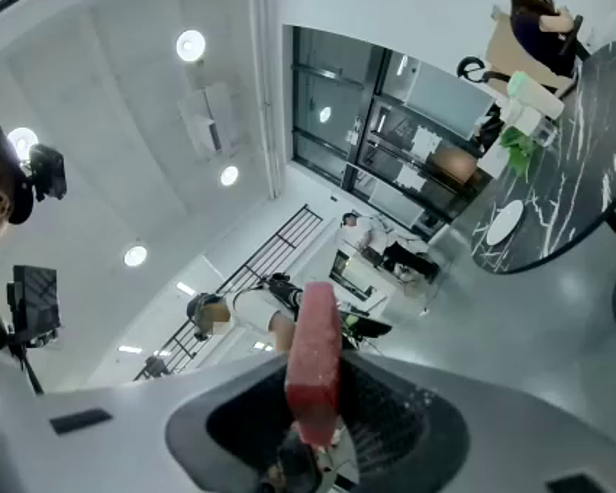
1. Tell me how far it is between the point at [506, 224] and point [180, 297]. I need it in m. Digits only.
6.79
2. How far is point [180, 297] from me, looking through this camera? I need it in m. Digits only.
5.65
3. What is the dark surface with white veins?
A marble-patterned table
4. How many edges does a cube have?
A cube has 12 edges.
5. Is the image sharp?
No, it's somewhat soft and blurry, though the room is brightly lit.
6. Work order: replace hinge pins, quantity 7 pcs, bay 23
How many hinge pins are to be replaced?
The work order calls for 7 pcs.
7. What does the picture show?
A tilted view from a gripper holding a reddish block, with people, a dark marble-patterned table and glass-paned doors or windows in a bright white room.
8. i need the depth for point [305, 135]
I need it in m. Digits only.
5.24
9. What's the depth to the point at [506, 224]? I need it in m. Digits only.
0.48
